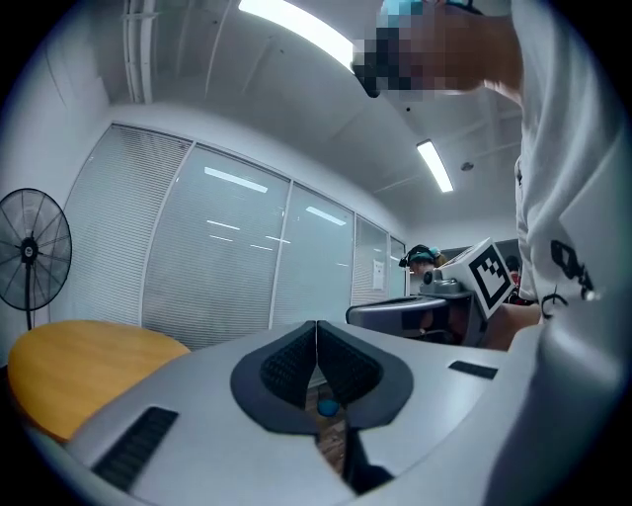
Query: Which is the more faraway one, the point at (286,174) or the point at (375,204)?
Result: the point at (375,204)
Query: Which is the more faraway one, the point at (266,198) or the point at (369,228)?
Result: the point at (369,228)
Query: Which is the more faraway one, the point at (311,304) or the point at (193,225)?
Result: the point at (311,304)
Query: what is distance of the point at (400,130) to the camera
Measure in cm.
Result: approximately 175 centimeters
Query: what is distance between the point at (266,198) and the point at (311,304)
Measure in cm.
Result: approximately 121 centimeters
